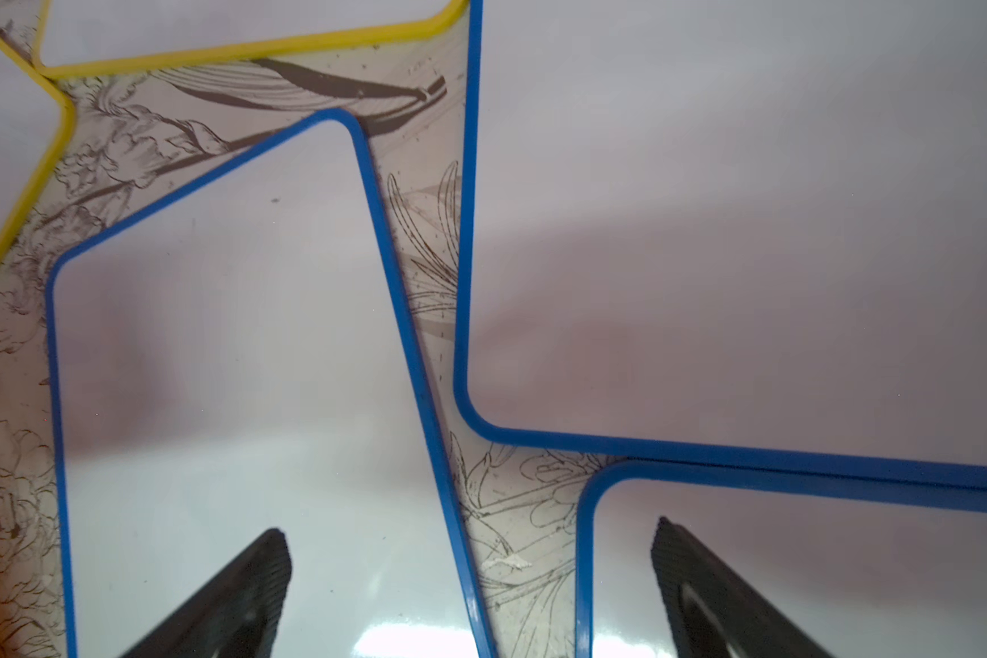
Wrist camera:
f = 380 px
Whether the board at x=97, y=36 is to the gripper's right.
no
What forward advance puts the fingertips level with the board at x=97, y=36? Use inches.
Around 9.1 in forward.
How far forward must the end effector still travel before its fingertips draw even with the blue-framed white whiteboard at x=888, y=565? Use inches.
Something like 0.5 in.
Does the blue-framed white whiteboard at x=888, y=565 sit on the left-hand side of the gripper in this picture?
no
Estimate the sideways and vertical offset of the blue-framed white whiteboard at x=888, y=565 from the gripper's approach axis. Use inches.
Move 4.9 in right and 0.8 in down.
